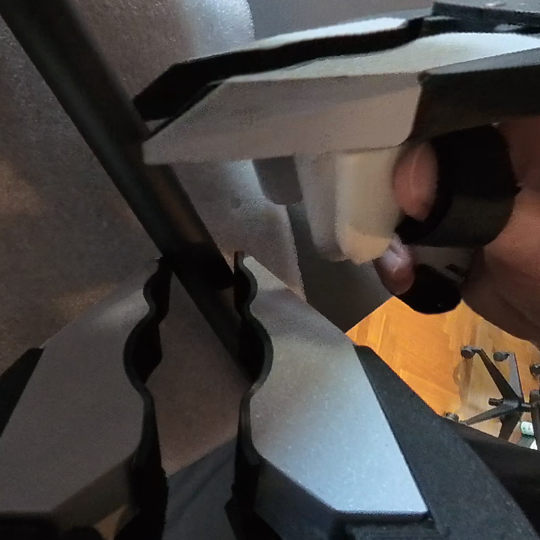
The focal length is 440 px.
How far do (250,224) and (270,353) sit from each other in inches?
3.85

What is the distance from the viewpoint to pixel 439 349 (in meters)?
2.31

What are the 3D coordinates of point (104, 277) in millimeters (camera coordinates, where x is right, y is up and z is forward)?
(-55, -3, 137)

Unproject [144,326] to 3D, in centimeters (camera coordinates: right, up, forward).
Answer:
(-3.0, -1.3, 9.8)

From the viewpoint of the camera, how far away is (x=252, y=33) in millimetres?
192

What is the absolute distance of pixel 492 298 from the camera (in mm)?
187

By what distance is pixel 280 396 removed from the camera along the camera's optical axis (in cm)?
8.2

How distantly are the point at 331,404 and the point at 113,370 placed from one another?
0.141 ft

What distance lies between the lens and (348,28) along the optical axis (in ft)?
0.52

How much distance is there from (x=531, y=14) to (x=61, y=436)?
15.8cm

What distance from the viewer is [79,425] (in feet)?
0.23

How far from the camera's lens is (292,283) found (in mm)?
196

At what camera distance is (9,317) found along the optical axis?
117 mm

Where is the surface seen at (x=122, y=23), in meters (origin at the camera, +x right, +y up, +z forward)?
(-0.051, 0.083, 0.149)

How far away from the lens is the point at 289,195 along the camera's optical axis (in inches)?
7.22
